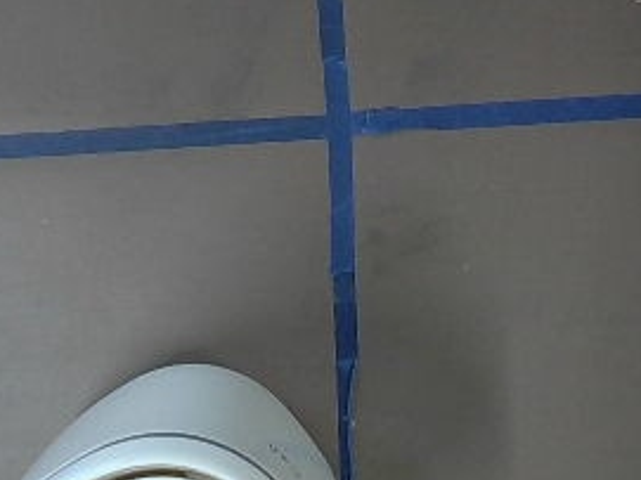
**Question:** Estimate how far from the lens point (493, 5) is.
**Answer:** 450 mm

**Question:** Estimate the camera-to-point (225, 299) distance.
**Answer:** 470 mm

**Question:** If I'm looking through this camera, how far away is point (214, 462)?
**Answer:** 342 mm

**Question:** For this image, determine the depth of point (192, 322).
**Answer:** 471 mm

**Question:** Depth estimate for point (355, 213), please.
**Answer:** 464 mm

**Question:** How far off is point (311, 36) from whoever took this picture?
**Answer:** 451 mm

